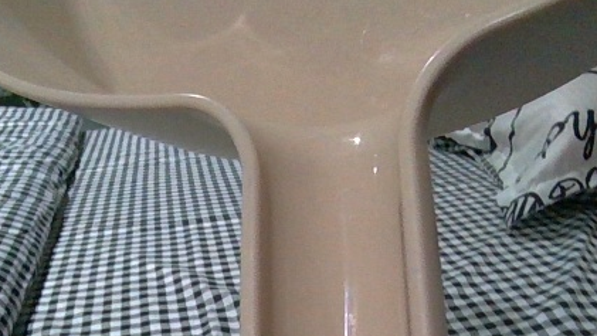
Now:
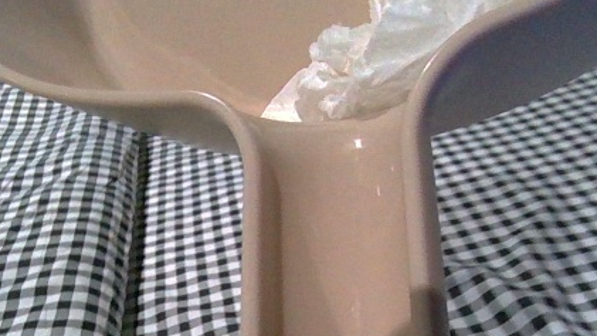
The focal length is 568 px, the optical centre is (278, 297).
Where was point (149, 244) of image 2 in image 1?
[48, 288]
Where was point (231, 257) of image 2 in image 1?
[116, 300]
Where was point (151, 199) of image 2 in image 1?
[57, 255]
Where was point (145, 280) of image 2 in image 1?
[37, 313]
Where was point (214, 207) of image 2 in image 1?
[111, 264]
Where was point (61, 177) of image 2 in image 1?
out of view
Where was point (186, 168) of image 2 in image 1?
[93, 234]
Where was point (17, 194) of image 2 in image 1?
out of view
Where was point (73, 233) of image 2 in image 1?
out of view
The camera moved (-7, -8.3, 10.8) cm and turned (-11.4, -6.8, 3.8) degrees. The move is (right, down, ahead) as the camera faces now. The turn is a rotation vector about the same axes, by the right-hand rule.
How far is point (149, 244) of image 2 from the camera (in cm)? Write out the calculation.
Same point in image 1: (48, 288)
Lens distortion: small
Without the rotation = (48, 288) rotated by (11.4, 6.8, -3.8) degrees = (116, 189)
Shift in y = 189 - 244 = -55 px
Pixels from centre = 189 - 297 = -108 px
Depth = (focal length · move down - pixels from centre · move ahead) / shift = (568 · (-8.3) - (-108) · 10.8) / (-55) = (-4714.4 - (-1166.4)) / (-55) = -3548 / (-55) = 64.5 cm
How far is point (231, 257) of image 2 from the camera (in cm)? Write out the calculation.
Same point in image 1: (116, 300)
Lens distortion: small
Without the rotation = (116, 300) rotated by (11.4, 6.8, -3.8) degrees = (182, 196)
Shift in y = 196 - 257 = -61 px
Pixels from centre = 196 - 297 = -101 px
Depth = (focal length · move down - pixels from centre · move ahead) / shift = (568 · (-8.3) - (-101) · 10.8) / (-61) = (-4714.4 - (-1090.8)) / (-61) = -3623.6 / (-61) = 59.4 cm
